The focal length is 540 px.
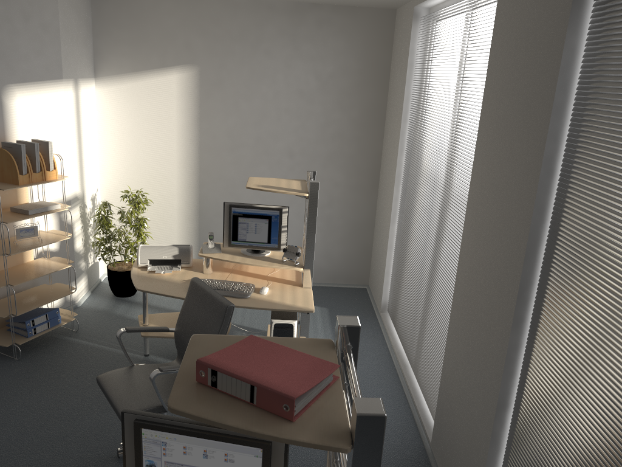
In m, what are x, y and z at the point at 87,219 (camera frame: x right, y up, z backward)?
(-2.26, 0.14, -5.43)

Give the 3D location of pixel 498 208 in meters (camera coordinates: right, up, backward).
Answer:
(0.92, 0.12, -2.62)

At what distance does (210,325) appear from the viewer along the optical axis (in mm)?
3117

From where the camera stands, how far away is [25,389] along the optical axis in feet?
12.8

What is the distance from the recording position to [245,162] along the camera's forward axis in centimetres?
576

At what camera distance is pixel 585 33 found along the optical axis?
6.79ft

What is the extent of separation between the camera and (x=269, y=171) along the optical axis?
5796 millimetres

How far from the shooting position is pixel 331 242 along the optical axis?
6.06 metres

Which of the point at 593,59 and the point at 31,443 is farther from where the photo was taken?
the point at 31,443

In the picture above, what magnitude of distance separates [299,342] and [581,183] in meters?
1.22

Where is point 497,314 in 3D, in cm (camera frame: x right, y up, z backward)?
(89, -39, -258)

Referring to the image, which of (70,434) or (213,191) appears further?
(213,191)

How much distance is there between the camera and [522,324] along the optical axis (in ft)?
7.93

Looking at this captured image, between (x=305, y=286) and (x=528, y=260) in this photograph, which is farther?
(x=305, y=286)

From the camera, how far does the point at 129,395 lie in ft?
9.83

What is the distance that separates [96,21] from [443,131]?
363 centimetres

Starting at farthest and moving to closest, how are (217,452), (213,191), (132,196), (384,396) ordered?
(213,191)
(132,196)
(384,396)
(217,452)

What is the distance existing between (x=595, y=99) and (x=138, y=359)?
377 centimetres

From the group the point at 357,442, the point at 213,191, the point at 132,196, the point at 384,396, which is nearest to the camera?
the point at 357,442

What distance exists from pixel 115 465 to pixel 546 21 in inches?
129

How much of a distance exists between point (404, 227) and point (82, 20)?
11.7 feet

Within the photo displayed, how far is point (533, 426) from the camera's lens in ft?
7.60

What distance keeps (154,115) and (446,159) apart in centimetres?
322
